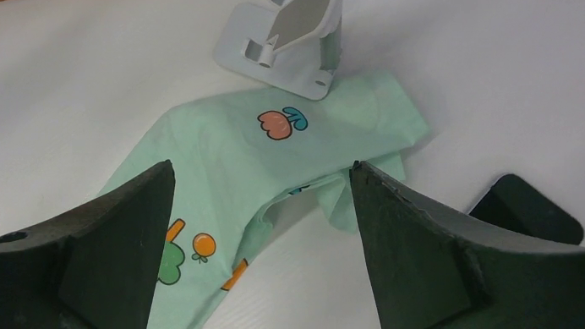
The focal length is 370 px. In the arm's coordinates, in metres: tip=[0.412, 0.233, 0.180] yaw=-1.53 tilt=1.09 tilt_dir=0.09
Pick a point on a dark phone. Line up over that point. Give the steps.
Dark phone: at (513, 208)
Spot straight below the gripper: (279, 181)
Error right in the picture ≈ 0.177 m
Error up in the picture ≈ -0.019 m
Picture right, in the arm's axes = (cos(yaw), sin(yaw)) = (cos(-1.53), sin(-1.53)) = (0.041, -0.999)
Picture up, in the arm's axes = (-sin(yaw), cos(yaw)) = (0.999, 0.041)
Move = error right * picture right + error up * picture up = 0.177 * (0.041, -0.999) + (-0.019) * (0.999, 0.041) = (-0.012, -0.178) m
New position = tip + move = (0.412, 0.233) + (-0.012, -0.178) = (0.400, 0.055) m
Distance to move = sqrt((-0.012)^2 + (-0.178)^2) = 0.178 m
Lined up already (within 0.02 m)? 0.178 >= 0.02, so no
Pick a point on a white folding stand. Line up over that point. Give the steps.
White folding stand: at (279, 43)
Spot straight below the gripper: (279, 181)
Error right in the picture ≈ 0.002 m
Error up in the picture ≈ 0.092 m
Picture right, in the arm's axes = (cos(yaw), sin(yaw)) = (cos(-1.53), sin(-1.53)) = (0.041, -0.999)
Picture up, in the arm's axes = (-sin(yaw), cos(yaw)) = (0.999, 0.041)
Move = error right * picture right + error up * picture up = 0.002 * (0.041, -0.999) + 0.092 * (0.999, 0.041) = (0.092, 0.002) m
New position = tip + move = (0.412, 0.233) + (0.092, 0.002) = (0.504, 0.235) m
Distance to move = sqrt(0.092^2 + 0.002^2) = 0.092 m
Lined up already (within 0.02 m)? 0.092 >= 0.02, so no
